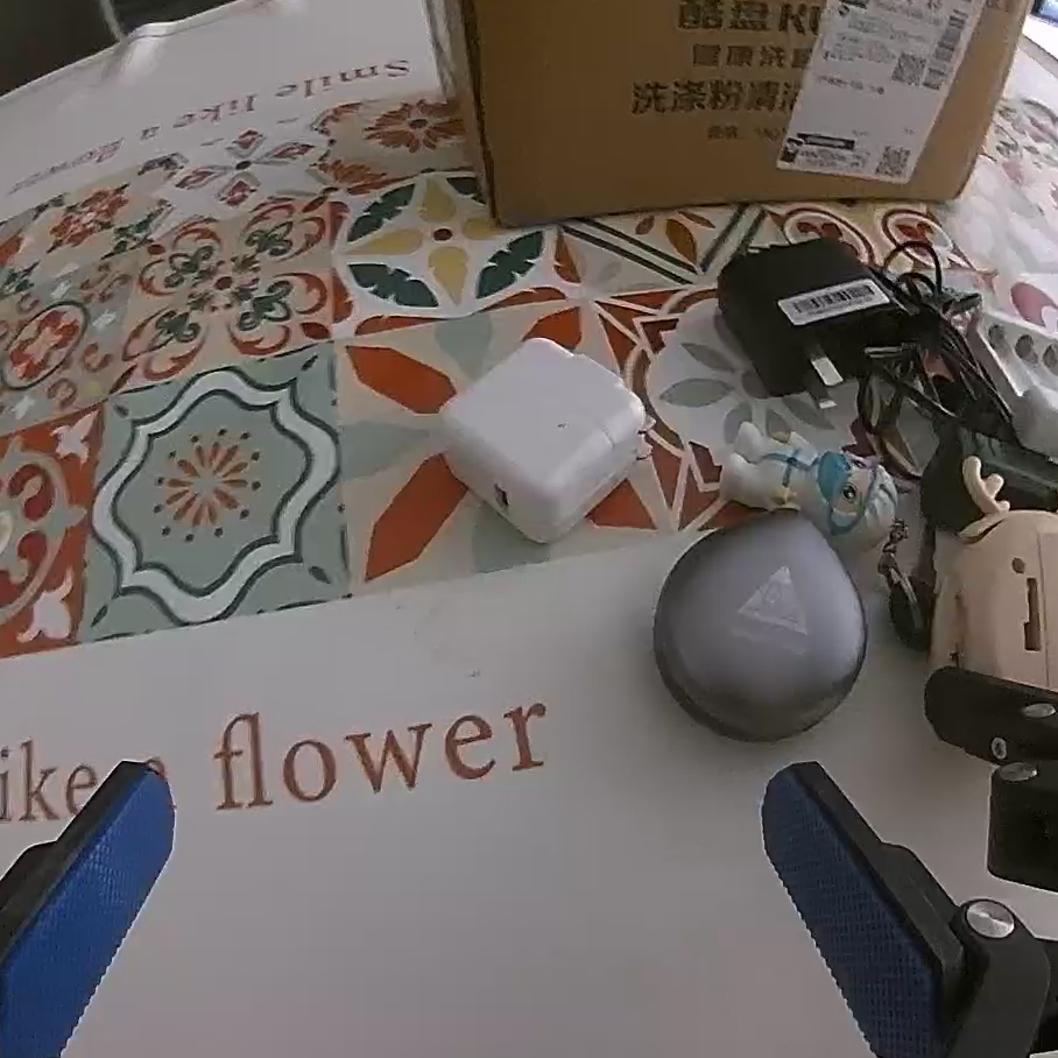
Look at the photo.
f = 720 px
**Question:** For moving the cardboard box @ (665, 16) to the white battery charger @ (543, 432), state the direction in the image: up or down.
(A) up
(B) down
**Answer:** (B)

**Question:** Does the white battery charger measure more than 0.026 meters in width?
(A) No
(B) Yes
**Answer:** (B)

